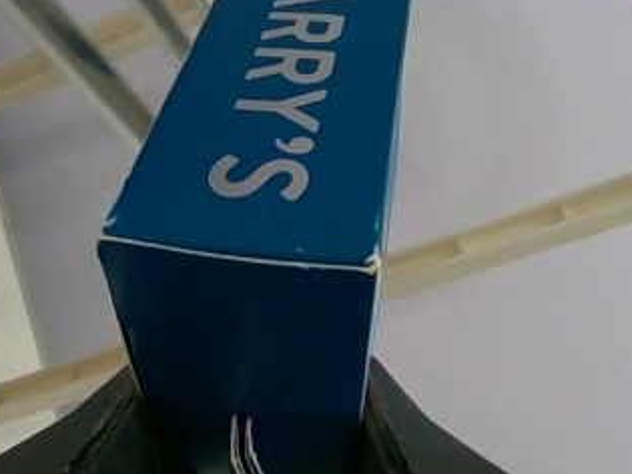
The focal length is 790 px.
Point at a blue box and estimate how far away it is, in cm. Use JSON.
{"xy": [241, 246], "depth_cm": 8.7}
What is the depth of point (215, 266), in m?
0.09
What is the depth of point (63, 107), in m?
0.52
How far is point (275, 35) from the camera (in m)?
0.12
